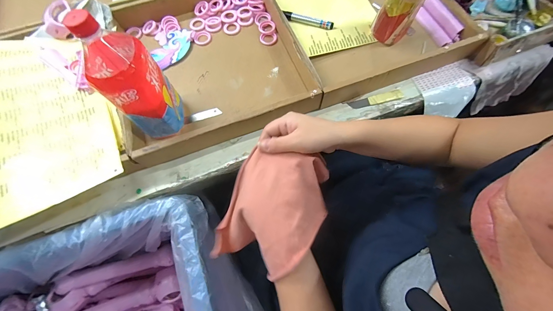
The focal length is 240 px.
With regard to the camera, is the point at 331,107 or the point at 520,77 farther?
the point at 520,77

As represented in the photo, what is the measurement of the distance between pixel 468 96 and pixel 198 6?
618 mm

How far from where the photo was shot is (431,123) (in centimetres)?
35.6

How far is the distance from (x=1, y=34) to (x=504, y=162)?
87.5 cm

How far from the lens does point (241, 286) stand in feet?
1.66

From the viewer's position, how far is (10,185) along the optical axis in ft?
1.21

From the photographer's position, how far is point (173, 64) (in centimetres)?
52.1

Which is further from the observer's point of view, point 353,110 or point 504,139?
point 353,110

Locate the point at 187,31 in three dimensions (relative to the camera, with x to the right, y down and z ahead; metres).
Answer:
(-0.201, -0.281, 0.540)

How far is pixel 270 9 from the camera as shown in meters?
0.53

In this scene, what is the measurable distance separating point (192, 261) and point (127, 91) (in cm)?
26.4

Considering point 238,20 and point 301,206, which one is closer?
point 301,206

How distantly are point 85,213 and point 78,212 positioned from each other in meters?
0.01

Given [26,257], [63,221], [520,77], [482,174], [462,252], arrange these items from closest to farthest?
[462,252] → [482,174] → [26,257] → [63,221] → [520,77]

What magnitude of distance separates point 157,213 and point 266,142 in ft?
0.71

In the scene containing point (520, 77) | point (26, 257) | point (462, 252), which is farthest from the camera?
point (520, 77)

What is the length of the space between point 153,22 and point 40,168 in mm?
385

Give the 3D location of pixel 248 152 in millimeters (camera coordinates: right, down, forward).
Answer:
(-53, -6, 443)

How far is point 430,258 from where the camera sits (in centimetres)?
22.8

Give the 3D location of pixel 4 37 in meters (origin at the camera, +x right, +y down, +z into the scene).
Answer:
(-0.563, -0.244, 0.496)

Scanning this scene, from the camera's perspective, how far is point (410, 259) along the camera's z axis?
0.793ft

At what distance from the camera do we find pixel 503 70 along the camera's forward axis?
490 millimetres

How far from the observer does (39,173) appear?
38.1 cm
